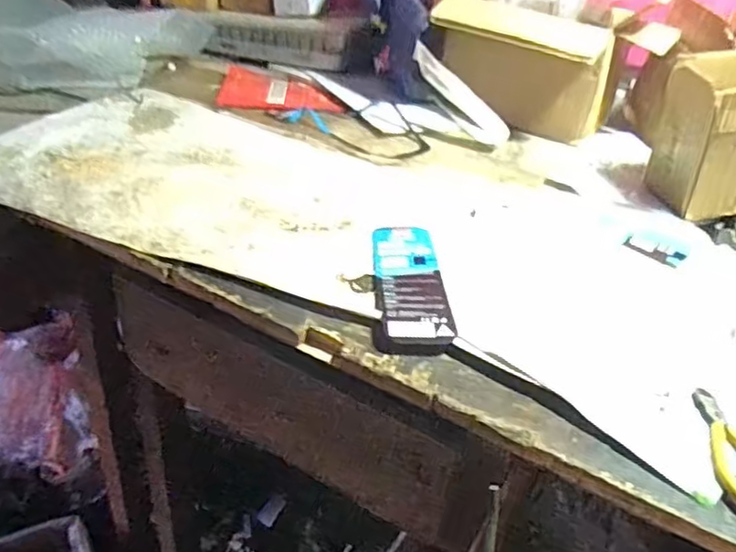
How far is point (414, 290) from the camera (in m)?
0.56
